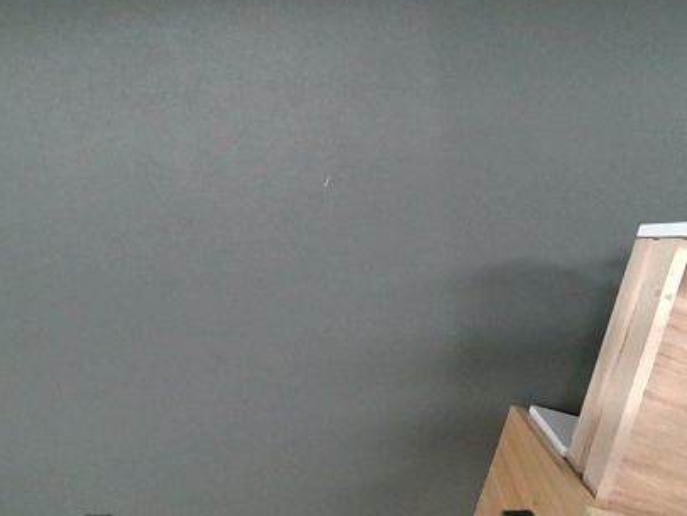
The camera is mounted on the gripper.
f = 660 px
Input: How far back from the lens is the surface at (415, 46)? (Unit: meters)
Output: 0.550 m.
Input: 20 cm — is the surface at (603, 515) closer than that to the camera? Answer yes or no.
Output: No.
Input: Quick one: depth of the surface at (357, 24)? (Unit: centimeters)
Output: 55.0 cm.
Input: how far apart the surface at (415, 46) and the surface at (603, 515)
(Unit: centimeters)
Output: 38.2 cm.
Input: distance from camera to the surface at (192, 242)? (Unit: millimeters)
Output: 572 mm.
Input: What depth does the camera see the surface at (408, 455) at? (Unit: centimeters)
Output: 58.4 cm.
